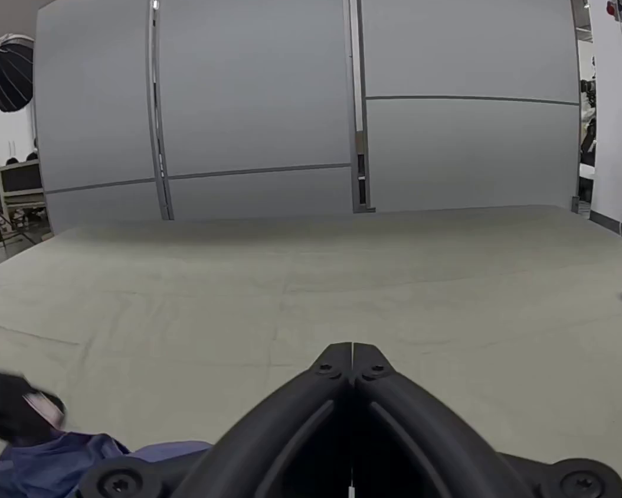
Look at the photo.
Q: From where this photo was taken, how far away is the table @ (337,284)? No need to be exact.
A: 0.7 meters
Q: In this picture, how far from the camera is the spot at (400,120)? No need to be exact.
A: 1.4 meters
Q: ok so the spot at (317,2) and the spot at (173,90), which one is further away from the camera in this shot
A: the spot at (173,90)
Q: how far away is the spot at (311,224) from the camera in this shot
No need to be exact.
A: 1.1 meters
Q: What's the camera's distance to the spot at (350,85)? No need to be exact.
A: 1.4 meters
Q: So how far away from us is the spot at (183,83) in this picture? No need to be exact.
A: 1.5 meters
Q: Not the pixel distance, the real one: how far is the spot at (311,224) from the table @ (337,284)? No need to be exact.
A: 0.4 meters
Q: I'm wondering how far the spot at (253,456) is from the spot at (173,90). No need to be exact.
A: 1.8 meters
